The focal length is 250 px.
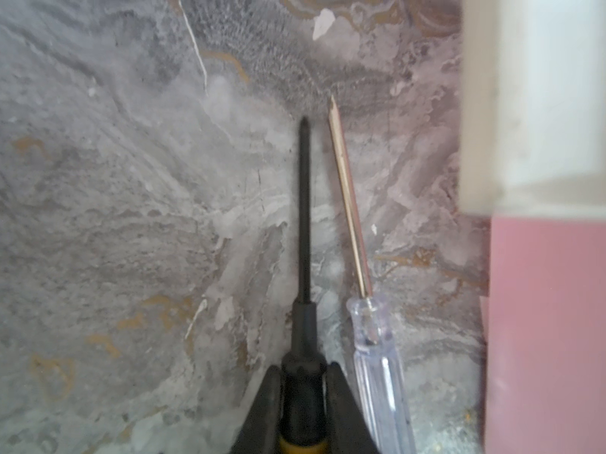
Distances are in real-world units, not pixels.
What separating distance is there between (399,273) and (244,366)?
7.0cm

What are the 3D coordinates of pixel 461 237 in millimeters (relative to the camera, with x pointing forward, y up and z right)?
(108, -4, 67)

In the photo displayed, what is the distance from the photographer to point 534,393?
0.083 meters

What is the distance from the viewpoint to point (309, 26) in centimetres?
10.2

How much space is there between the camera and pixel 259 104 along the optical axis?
0.324 ft

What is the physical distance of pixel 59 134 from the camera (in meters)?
0.090

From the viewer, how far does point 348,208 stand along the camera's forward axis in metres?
0.102

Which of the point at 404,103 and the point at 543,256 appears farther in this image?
the point at 404,103

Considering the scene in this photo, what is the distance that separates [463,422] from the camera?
10.6cm

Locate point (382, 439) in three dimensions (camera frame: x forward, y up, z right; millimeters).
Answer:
(96, -76, 31)

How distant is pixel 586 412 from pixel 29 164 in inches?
7.30

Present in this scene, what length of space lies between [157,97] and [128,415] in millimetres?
108

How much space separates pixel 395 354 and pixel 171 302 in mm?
88

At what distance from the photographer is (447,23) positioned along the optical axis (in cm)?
11.0

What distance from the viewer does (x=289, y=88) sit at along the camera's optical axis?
101 millimetres
